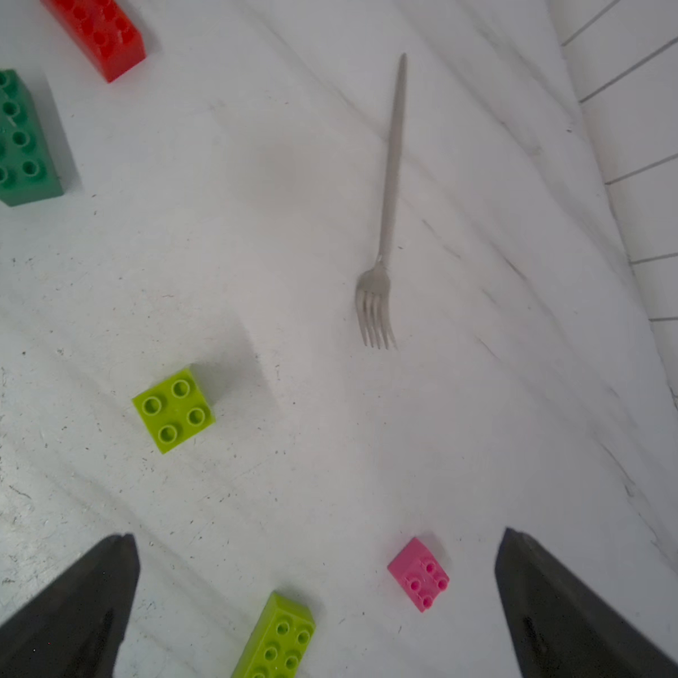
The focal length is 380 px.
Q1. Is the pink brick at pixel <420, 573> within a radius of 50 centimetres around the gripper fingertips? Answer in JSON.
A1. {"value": true}

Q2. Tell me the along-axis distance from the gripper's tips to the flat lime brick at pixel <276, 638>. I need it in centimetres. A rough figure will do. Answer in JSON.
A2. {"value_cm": 8}

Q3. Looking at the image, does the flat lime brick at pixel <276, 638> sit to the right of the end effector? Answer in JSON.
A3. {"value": false}

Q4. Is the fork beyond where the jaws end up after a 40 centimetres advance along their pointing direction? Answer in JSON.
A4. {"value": false}

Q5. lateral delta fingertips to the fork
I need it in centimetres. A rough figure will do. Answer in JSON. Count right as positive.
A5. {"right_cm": 6}

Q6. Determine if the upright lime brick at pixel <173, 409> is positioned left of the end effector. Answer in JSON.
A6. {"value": true}

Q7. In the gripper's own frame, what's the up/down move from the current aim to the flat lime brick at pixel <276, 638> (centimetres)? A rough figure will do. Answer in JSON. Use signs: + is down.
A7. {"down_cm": 19}

